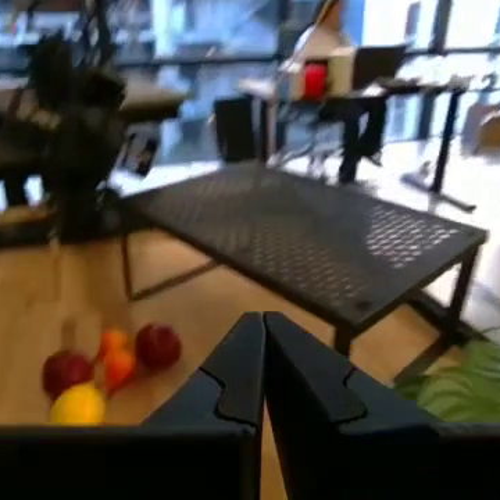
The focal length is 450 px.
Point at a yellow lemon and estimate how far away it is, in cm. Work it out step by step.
Location: (79, 407)
Endpoints: (53, 404), (104, 404)
Size in pixels = 104 − 53 = 51 px
True size ≈ 4.1 cm
Distance = focal length × true size / size in pixels = 450 × 4.1 / 51 = 36.2 cm
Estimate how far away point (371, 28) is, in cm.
349.6
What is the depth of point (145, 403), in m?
0.413
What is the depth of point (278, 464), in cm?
35.6
